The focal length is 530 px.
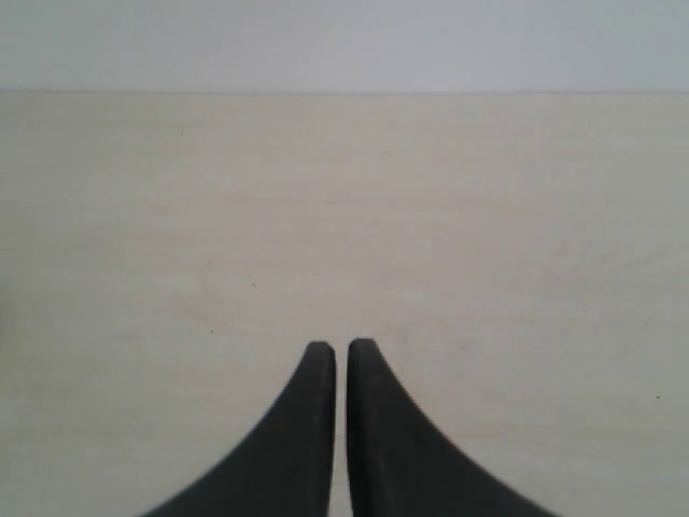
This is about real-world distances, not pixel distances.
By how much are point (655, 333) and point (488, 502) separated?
0.33m

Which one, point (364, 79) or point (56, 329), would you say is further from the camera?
point (364, 79)

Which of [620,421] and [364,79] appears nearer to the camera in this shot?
[620,421]

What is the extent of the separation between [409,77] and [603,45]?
0.21 metres

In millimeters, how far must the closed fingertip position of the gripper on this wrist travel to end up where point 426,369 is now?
210

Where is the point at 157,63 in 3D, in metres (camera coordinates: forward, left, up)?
(0.657, 0.228, 0.214)

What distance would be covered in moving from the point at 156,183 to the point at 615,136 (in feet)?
1.50

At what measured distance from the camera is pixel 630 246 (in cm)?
40.5

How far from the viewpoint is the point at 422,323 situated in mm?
348

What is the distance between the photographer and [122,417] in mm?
302

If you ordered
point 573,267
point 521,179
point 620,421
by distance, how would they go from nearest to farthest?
point 620,421 < point 573,267 < point 521,179

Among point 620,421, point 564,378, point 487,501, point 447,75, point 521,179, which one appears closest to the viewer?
point 487,501

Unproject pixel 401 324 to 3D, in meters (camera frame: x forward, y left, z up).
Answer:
(0.348, -0.038, -0.057)

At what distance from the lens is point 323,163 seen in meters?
0.52

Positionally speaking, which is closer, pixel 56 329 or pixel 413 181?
pixel 56 329

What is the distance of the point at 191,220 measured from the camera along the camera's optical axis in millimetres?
454

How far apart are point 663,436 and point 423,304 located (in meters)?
0.15

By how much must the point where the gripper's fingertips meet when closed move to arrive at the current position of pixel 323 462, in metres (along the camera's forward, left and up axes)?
(-0.048, 0.002, 0.002)

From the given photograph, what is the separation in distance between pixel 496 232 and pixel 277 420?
36.8 centimetres

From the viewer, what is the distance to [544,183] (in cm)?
47.7

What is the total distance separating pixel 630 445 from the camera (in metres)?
0.28

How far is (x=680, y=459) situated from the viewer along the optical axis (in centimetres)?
26.9

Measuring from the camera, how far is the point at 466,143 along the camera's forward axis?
1.783 ft

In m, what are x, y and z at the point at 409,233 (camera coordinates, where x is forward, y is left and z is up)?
(0.427, -0.054, 0.003)

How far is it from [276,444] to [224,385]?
0.26 metres

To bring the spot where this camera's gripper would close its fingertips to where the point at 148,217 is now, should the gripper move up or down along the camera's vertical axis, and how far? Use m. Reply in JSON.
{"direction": "up", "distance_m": 0.050}

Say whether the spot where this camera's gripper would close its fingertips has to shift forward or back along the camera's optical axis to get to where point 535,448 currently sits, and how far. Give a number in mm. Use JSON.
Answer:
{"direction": "forward", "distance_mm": 157}
